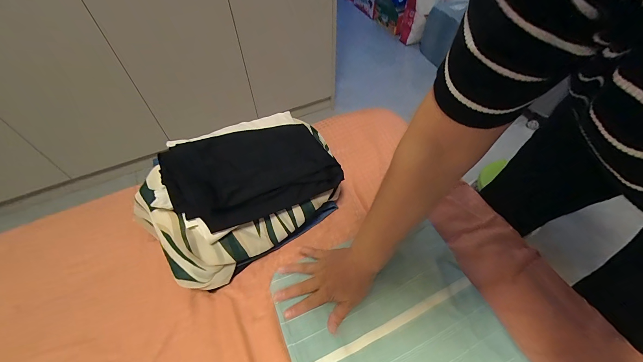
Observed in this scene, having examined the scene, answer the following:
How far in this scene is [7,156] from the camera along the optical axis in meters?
1.128

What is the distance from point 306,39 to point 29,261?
996 millimetres

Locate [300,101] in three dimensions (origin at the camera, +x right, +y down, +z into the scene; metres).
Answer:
(-0.108, -0.413, 1.437)

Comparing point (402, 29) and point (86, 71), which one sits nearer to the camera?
point (86, 71)

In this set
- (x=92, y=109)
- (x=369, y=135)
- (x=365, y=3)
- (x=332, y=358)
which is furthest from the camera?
(x=365, y=3)

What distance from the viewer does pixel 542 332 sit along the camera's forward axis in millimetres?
415

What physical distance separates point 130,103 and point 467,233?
136.9 cm

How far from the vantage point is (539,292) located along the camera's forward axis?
0.457 metres

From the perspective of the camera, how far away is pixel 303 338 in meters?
0.423

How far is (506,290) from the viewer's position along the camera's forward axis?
0.451 metres

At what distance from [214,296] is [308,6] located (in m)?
0.898

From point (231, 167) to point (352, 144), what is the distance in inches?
12.73

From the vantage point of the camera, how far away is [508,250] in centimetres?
49.9

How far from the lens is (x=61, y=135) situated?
3.880 feet

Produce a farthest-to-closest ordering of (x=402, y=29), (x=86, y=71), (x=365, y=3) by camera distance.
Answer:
(x=365, y=3) → (x=402, y=29) → (x=86, y=71)

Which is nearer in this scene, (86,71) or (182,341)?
(182,341)

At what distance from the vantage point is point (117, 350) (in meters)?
0.413

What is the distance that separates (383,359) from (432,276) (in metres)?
0.140

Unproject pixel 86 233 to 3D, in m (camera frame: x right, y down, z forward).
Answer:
(-0.451, 0.102, 0.529)

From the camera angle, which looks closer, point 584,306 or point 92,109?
point 584,306

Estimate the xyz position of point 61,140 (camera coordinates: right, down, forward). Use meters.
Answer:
(-1.130, -0.175, 1.197)

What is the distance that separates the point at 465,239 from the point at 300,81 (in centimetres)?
101.6

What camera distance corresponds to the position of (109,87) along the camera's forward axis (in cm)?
109.1
